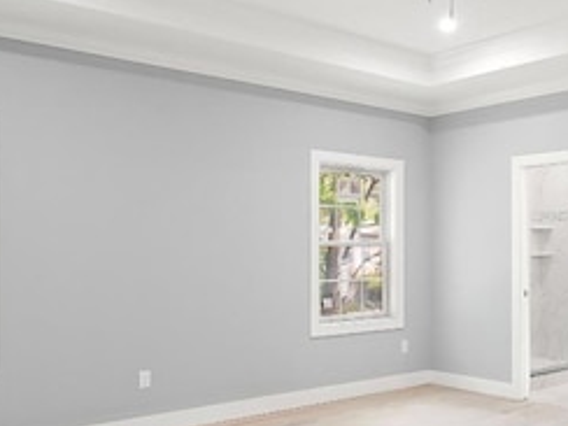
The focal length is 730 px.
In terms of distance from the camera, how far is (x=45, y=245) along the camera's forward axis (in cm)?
502

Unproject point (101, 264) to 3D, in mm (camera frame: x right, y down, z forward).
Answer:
(-1170, 365, 5190)

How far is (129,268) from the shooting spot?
5.28 metres

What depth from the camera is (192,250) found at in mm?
5568

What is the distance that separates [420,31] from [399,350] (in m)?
2.82

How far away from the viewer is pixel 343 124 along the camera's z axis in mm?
6426

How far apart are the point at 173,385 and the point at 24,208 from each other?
1.53m

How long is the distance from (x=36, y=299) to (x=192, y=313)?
105cm

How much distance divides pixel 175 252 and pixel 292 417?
1514mm

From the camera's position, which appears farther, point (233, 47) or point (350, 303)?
point (350, 303)

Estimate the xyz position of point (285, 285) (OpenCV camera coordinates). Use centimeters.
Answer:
(3, 59, 598)

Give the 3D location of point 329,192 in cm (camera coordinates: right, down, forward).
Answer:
(42, -17, 647)

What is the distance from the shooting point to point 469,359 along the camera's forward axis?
254 inches

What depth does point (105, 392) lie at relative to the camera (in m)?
5.13

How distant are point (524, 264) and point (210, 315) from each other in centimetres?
265

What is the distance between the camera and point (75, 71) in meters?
5.23

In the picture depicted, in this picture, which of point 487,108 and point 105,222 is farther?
point 487,108

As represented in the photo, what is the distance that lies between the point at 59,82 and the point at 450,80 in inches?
113

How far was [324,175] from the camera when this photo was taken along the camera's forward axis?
6.46 meters

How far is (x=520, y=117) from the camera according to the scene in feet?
20.0

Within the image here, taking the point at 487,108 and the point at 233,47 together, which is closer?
the point at 233,47
